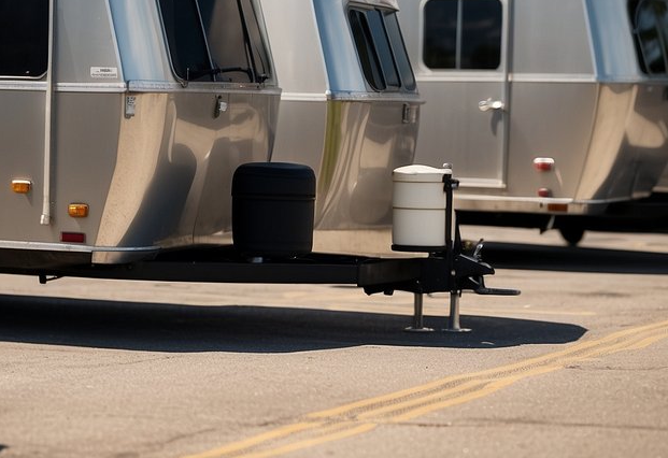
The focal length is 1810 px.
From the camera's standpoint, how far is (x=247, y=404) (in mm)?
9972

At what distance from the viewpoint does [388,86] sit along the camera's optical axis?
1558 cm

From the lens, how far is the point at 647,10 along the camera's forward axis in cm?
1911

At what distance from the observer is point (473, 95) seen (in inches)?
739

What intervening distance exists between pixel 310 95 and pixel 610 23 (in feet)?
15.6

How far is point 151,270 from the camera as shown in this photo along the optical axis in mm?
12935

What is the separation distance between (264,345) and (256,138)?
186cm

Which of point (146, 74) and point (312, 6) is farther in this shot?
point (312, 6)

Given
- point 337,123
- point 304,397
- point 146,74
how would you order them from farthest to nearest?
point 337,123 > point 146,74 > point 304,397

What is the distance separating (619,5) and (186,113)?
7.13 metres

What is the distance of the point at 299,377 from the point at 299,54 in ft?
15.1

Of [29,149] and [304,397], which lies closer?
[304,397]

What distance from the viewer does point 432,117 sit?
62.3ft

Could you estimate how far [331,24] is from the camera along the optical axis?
49.3ft

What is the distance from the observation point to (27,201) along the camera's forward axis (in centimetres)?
1277

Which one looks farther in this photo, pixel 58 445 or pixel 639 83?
pixel 639 83

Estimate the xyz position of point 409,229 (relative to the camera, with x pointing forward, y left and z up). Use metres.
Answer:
(13.52, -0.56, 0.00)

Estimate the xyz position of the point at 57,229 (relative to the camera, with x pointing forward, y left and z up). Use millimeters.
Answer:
(12723, 1956, -6)

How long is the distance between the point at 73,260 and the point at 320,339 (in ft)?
6.22

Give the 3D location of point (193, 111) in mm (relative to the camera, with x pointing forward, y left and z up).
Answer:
(12885, 1008, 842)

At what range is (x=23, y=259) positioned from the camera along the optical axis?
12.9 meters

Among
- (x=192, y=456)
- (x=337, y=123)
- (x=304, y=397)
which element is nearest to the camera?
(x=192, y=456)

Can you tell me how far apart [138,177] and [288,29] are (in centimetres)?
298
